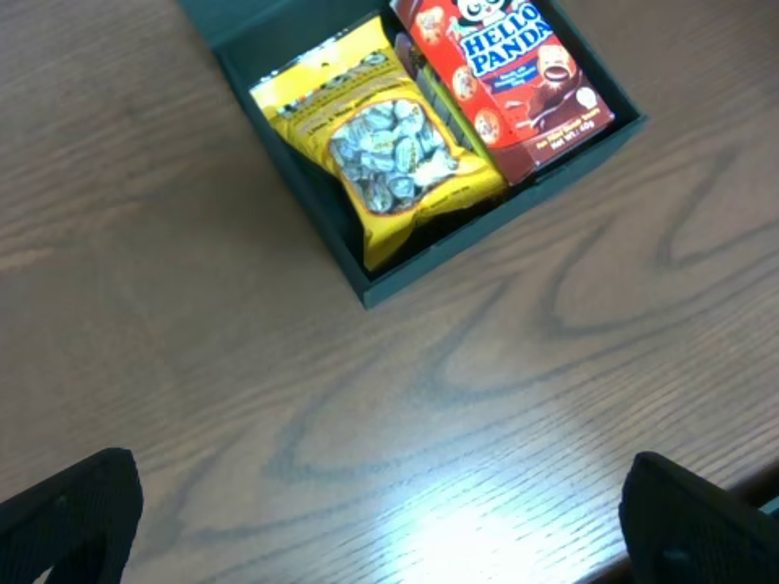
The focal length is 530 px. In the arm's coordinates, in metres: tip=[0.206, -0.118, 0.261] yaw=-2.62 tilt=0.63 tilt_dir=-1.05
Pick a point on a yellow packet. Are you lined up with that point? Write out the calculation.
Yellow packet: at (344, 106)
Where the gripper would land, going straight down: (373, 412)
Offset right in the image ≈ -0.020 m
Offset up in the image ≈ 0.203 m
Image right, in the arm's axes = (cos(yaw), sin(yaw)) = (cos(-2.62), sin(-2.62)) = (-0.867, -0.498)
Image up, in the arm's axes = (-sin(yaw), cos(yaw)) = (0.498, -0.867)
Move = offset right * image right + offset up * image up = -0.020 * (-0.867, -0.498) + 0.203 * (0.498, -0.867) = (0.118, -0.166) m
Goal = tip + move = (0.206, -0.118) + (0.118, -0.166) = (0.324, -0.284) m
Length of the move = sqrt(0.118^2 + (-0.166)^2) = 0.204 m
Lined up (within 0.02 m)? 0.204 >= 0.02, so no
